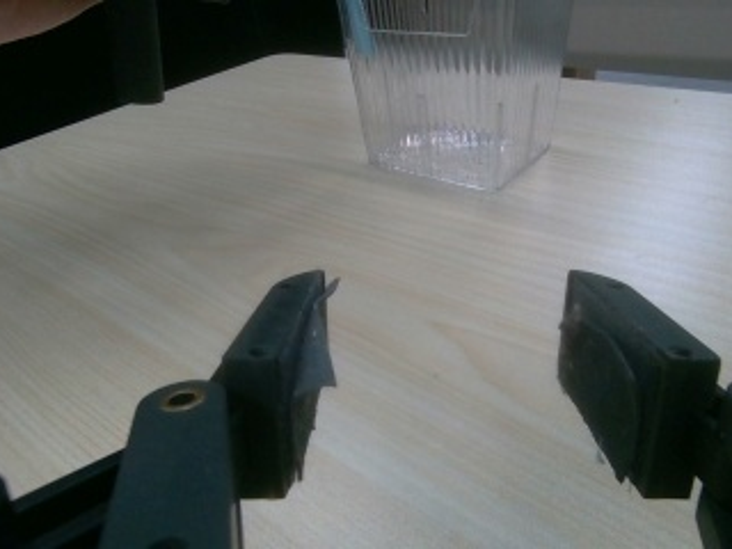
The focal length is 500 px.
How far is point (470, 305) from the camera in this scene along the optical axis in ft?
0.692

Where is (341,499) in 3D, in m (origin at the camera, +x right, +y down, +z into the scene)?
(-0.007, 0.068, 0.149)

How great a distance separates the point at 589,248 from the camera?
231 millimetres

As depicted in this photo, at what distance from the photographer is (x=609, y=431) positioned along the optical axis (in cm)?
8.0

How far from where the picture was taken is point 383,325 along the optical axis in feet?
0.682

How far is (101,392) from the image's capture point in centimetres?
19.9

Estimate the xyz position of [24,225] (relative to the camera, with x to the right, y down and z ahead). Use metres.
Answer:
(-0.212, -0.031, 0.322)

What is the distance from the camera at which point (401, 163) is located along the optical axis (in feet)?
1.031

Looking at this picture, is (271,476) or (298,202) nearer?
(271,476)

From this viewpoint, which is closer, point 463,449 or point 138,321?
point 463,449

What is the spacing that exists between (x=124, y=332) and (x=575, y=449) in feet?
0.622

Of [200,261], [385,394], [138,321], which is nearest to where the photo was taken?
[385,394]

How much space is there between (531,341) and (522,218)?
92mm

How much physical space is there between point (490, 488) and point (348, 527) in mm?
43

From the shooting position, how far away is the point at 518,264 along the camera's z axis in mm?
229

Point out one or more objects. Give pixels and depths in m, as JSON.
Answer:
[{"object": "container", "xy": [454, 85], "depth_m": 0.259}]

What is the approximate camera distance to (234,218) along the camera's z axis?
11.66 inches

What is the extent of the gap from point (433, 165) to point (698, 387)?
247 mm
